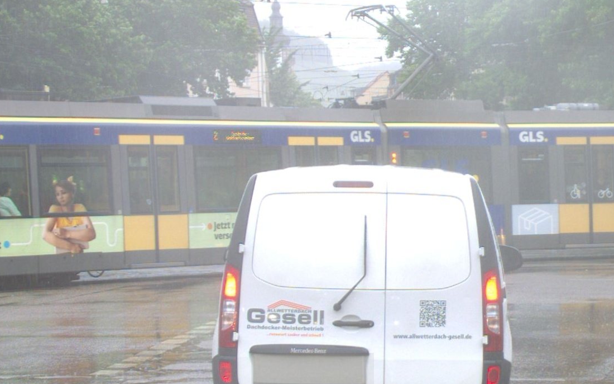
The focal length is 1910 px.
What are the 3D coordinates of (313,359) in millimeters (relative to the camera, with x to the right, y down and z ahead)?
(39, 928, 10691)

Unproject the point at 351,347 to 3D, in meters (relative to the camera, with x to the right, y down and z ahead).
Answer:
(0.25, 0.86, 10.71)

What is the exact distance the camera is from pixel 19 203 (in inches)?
1303

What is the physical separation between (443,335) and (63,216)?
23.5 metres

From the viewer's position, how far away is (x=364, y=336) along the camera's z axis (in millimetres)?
10715

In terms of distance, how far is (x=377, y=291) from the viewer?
1069cm

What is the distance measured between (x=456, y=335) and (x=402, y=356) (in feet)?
1.07

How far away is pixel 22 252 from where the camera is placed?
109 ft

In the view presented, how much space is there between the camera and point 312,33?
1074cm

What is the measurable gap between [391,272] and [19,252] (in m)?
23.1

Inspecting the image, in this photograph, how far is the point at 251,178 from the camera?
35.4ft

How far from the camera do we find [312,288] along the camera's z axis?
35.2ft

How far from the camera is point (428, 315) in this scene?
1067 cm

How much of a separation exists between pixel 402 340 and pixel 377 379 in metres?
0.25

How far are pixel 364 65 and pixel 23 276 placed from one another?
2350 centimetres

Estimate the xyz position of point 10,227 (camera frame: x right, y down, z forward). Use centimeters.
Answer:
(-507, 60, 3306)

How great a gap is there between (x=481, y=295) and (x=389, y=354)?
0.61 metres

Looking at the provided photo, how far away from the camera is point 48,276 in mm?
33851
